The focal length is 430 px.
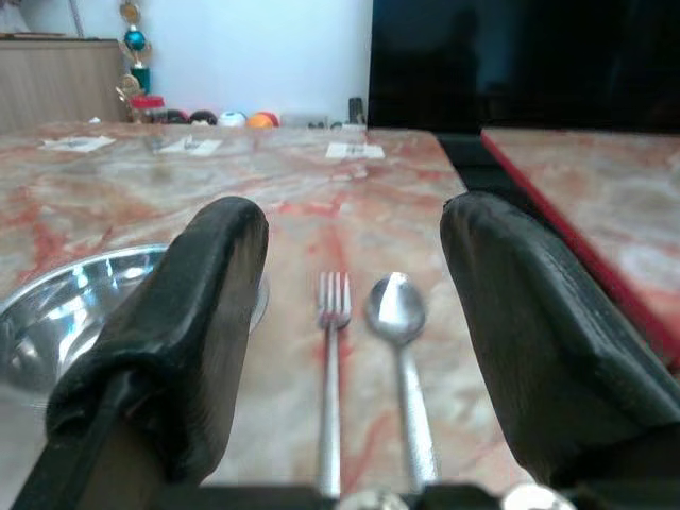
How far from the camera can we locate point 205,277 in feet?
0.209

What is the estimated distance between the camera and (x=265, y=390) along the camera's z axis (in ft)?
0.824

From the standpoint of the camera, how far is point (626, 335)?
58 mm

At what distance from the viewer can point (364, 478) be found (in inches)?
7.99

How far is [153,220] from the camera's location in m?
0.478

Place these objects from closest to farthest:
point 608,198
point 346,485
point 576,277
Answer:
point 576,277 < point 346,485 < point 608,198

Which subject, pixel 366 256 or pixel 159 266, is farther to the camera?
pixel 366 256

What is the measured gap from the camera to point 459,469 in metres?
0.208

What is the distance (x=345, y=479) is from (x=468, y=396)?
0.089m

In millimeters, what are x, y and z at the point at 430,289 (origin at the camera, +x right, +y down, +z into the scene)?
(76, 34, 352)

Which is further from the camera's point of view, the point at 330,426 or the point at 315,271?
the point at 315,271

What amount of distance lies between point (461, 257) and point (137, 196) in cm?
54.0

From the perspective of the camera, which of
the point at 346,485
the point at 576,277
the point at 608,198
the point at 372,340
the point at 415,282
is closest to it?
the point at 576,277

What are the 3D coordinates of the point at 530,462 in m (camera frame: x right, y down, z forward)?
(0.031, 0.035, 0.069)

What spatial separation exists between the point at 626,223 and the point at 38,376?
54.1 centimetres

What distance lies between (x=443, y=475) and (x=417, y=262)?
0.213m

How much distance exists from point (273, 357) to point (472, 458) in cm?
13.0

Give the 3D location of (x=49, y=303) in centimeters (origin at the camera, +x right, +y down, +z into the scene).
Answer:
(-17.3, 3.4, 25.9)

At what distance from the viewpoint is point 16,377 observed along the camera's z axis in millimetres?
222

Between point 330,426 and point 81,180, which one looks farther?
point 81,180

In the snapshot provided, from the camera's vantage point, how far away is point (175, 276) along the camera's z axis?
0.209ft

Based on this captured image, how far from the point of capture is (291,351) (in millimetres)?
283

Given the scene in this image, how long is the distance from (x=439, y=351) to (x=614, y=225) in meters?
0.305
